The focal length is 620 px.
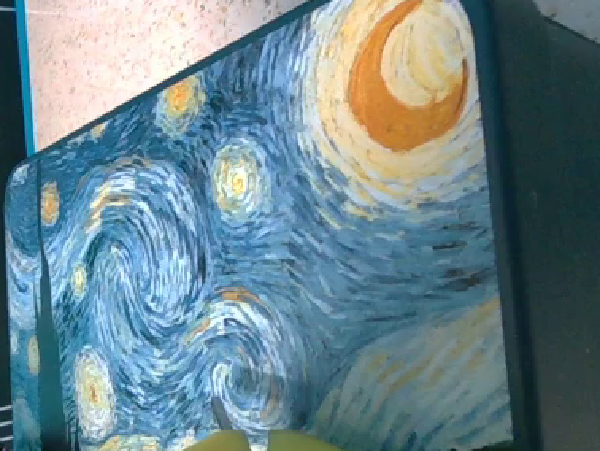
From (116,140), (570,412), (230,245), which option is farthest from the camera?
(116,140)

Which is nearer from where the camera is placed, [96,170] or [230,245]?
[230,245]

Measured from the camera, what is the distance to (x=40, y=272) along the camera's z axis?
177 mm

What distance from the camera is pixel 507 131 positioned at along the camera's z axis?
76 millimetres

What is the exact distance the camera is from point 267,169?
0.10 m

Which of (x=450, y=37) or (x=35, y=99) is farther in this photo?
(x=35, y=99)

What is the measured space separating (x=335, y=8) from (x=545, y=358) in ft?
0.18

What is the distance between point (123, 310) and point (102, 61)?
0.979 ft

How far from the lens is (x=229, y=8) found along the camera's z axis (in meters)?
0.26

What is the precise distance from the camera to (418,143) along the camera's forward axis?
3.26 inches

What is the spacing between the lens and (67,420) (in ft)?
0.54

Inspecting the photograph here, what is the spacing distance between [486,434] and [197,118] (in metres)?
0.08

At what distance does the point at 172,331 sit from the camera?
4.99 inches

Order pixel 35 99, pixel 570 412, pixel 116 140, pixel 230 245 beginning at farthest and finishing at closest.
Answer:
pixel 35 99 > pixel 116 140 > pixel 230 245 > pixel 570 412

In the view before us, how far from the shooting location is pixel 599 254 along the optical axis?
9.2 cm

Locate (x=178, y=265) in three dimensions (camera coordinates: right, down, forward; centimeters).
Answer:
(-2.5, 0.8, 12.5)

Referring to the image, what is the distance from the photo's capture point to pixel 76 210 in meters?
0.16

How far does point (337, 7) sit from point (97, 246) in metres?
0.09

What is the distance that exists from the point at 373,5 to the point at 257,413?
6.9cm

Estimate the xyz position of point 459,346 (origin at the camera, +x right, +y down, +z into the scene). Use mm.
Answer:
(20, 15, 78)

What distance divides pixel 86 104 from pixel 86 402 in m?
0.32

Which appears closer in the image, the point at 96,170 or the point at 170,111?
the point at 170,111

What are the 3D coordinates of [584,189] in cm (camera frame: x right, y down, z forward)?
(4.0, -0.5, 9.1)
